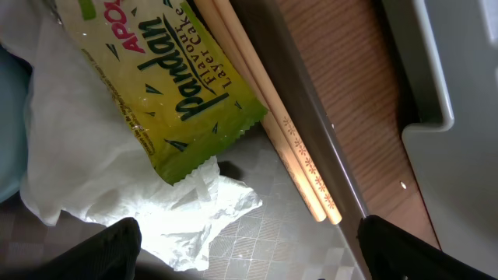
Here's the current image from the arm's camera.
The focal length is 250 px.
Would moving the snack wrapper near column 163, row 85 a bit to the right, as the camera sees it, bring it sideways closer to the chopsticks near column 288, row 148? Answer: yes
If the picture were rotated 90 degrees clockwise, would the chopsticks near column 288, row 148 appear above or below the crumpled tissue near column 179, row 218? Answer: below
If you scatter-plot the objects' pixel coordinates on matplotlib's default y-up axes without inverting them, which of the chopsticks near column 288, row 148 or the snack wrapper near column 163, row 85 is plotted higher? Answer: the chopsticks
